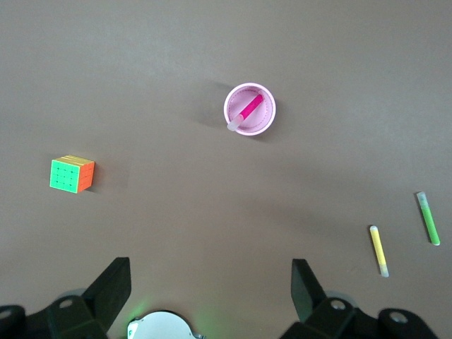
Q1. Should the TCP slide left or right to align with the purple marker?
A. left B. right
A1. B.

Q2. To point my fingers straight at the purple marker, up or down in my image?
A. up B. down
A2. A.

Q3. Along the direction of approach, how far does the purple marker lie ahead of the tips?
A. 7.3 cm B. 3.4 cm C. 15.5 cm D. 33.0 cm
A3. D.

